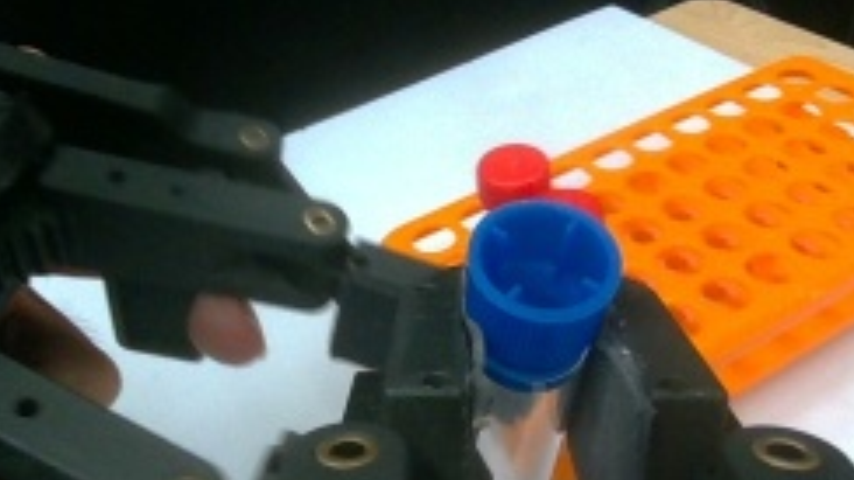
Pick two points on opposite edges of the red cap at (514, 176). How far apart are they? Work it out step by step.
True size ≈ 1.9 cm
Edges: (477, 176), (547, 176)
Size in pixels = 547 − 477 = 70 px
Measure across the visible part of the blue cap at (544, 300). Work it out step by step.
True size ≈ 1.9 cm
Edges: (544, 201), (544, 387)
Size in pixels = 387 − 201 = 186 px
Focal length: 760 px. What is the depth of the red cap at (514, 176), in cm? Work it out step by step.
Depth = focal length × true size ÷ size in pixels = 760 × 1.9 ÷ 70 = 20.6 cm
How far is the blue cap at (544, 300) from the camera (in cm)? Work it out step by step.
Depth = focal length × true size ÷ size in pixels = 760 × 1.9 ÷ 186 = 7.8 cm
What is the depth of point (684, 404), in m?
0.07
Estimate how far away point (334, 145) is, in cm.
45.7
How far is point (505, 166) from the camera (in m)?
0.21
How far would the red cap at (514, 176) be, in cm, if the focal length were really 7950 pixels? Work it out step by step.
Depth = focal length × true size ÷ size in pixels = 7950 × 1.9 ÷ 70 = 215.8 cm
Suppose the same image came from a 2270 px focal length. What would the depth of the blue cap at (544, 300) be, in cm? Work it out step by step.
Depth = focal length × true size ÷ size in pixels = 2270 × 1.9 ÷ 186 = 23.2 cm
